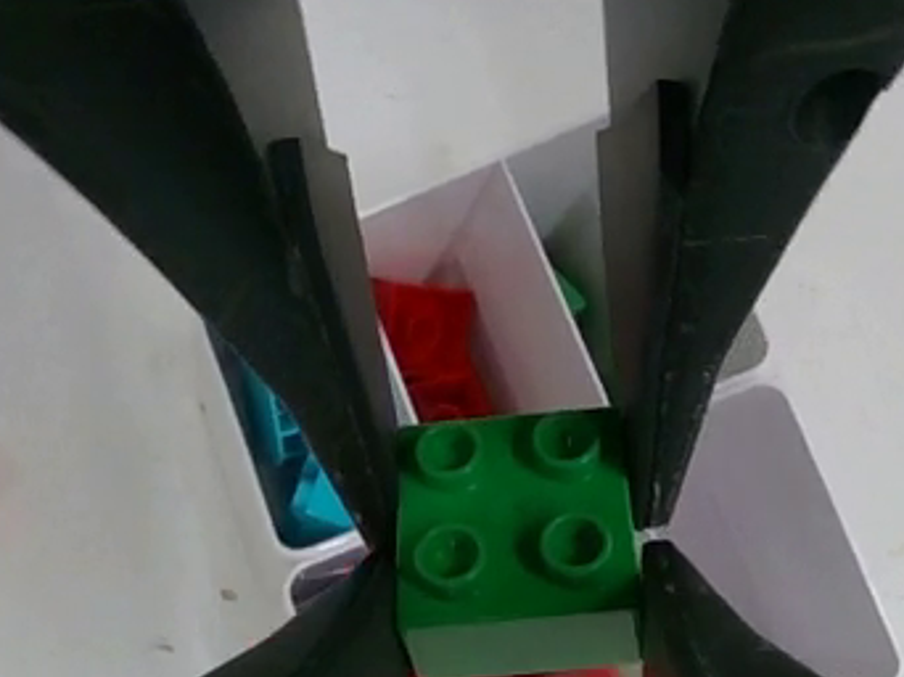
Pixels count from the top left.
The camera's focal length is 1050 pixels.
(1) teleop check: sideways distance from claw to the matching green brick (millimeters)?
Solution: My estimate is 1mm to the left.
(2) Camera-to-matching green brick range (millimeters)?
Solution: The matching green brick sits about 138mm away.
